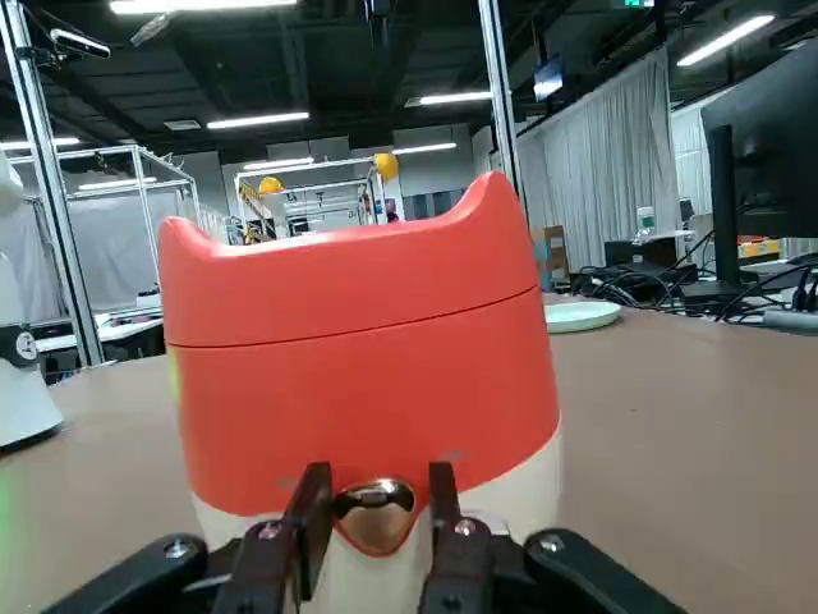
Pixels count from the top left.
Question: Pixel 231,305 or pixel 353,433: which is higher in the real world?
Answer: pixel 231,305

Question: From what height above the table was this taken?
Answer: about 170 mm

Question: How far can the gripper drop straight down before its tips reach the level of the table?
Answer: about 99 mm

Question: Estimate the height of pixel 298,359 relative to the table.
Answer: about 141 mm

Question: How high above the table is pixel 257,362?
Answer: about 142 mm

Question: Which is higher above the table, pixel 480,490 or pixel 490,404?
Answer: pixel 490,404

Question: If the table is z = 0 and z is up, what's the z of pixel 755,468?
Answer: about 0 mm

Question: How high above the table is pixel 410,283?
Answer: about 159 mm

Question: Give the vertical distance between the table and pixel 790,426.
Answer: about 0 mm

